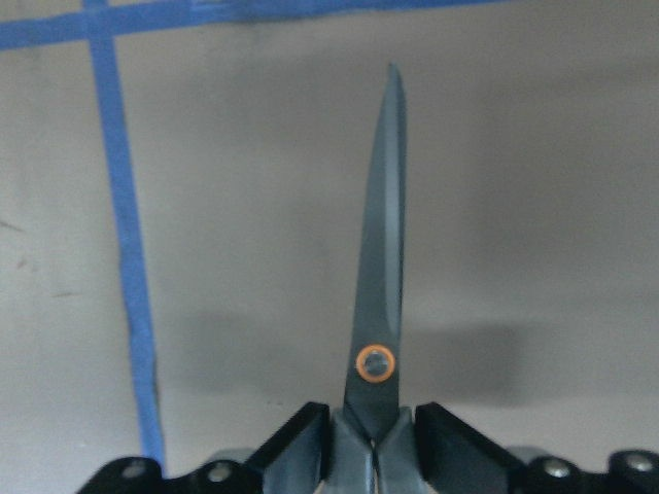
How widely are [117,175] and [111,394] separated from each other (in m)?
0.089

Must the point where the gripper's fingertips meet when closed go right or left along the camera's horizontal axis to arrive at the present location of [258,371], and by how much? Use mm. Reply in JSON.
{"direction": "left", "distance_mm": 41}

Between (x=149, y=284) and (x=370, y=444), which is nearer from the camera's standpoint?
(x=370, y=444)

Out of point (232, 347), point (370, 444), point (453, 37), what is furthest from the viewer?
point (232, 347)

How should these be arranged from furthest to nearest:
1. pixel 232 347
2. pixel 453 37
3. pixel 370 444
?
pixel 232 347, pixel 453 37, pixel 370 444

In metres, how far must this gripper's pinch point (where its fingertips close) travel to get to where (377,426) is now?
0.023

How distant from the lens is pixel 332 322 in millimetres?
179

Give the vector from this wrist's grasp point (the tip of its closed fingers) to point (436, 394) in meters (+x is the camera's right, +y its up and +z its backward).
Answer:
(0.026, 0.003, -0.017)

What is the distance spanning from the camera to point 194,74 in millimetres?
173

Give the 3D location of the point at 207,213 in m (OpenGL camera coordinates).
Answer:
(-0.048, 0.012, -0.179)

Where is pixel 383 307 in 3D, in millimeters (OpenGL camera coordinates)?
(14, -17, -135)

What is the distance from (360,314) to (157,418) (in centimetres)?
10.8

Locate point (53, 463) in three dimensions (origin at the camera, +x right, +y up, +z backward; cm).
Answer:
(-11.9, -9.2, -20.1)

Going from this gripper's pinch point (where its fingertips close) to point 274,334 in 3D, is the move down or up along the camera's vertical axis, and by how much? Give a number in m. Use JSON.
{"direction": "up", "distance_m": 0.024}

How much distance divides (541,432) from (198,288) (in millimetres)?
139

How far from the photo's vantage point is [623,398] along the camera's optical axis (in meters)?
0.171

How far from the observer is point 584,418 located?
17.3 cm

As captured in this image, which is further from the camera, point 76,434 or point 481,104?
point 76,434

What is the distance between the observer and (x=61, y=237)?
0.613 ft

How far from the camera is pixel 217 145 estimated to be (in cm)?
17.5

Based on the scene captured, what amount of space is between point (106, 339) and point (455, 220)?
14.3cm

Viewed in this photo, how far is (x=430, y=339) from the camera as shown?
175 millimetres

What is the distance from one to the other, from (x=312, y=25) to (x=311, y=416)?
0.425ft

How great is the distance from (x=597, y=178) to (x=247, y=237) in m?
0.125

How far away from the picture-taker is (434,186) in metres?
0.169

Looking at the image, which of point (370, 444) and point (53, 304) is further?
point (53, 304)

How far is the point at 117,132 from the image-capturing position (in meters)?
0.179
